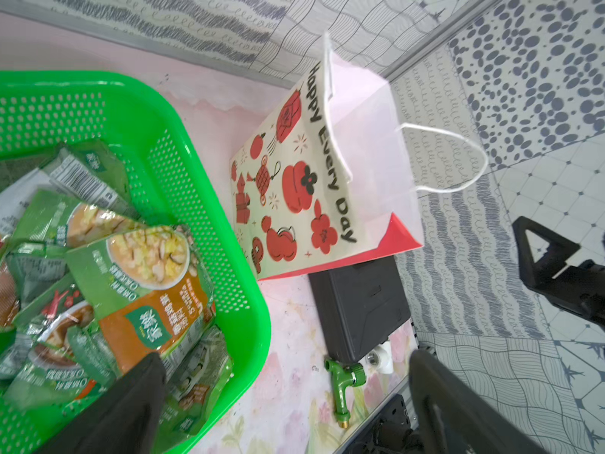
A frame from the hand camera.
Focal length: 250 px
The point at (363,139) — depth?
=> 37.2 cm
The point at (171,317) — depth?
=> 27.6 cm
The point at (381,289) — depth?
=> 55.8 cm
